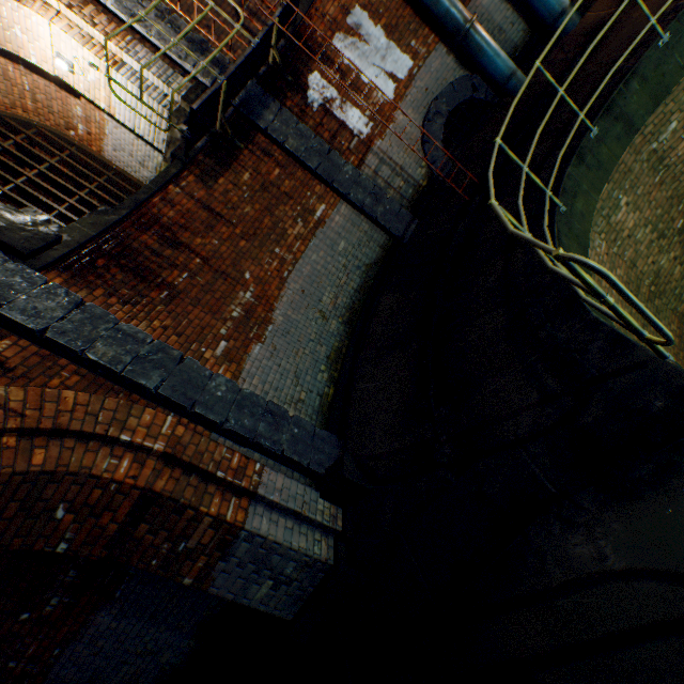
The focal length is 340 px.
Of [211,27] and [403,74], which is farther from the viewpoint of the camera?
[403,74]

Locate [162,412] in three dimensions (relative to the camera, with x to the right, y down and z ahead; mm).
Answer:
(-1931, 755, 3689)

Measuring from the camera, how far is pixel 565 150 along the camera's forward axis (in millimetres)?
5062

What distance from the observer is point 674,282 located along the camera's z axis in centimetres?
601

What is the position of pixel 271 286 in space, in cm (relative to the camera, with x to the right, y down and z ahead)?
(-122, -96, 594)

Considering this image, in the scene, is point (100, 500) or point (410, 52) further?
point (410, 52)

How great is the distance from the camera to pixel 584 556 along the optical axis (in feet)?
7.82

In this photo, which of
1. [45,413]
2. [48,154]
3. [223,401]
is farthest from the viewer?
[48,154]

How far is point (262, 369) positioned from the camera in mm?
4996

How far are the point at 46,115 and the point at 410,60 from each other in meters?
8.01

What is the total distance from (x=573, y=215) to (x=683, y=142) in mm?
2882

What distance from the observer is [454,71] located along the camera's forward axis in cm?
752

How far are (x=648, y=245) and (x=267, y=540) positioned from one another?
7295 mm

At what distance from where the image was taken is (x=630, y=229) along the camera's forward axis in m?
5.60

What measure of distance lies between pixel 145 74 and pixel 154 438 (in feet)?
20.9

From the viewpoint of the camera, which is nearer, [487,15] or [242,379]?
[242,379]

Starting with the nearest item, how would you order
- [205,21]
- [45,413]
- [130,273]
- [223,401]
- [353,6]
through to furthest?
[45,413]
[223,401]
[130,273]
[205,21]
[353,6]

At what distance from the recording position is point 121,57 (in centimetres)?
585

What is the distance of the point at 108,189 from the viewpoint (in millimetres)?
7953

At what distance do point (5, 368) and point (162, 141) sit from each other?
5.36 meters

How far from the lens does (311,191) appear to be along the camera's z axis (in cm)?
699

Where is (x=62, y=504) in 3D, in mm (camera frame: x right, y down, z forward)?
(-2356, 1374, 2883)

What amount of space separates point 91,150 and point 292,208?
5.35 metres
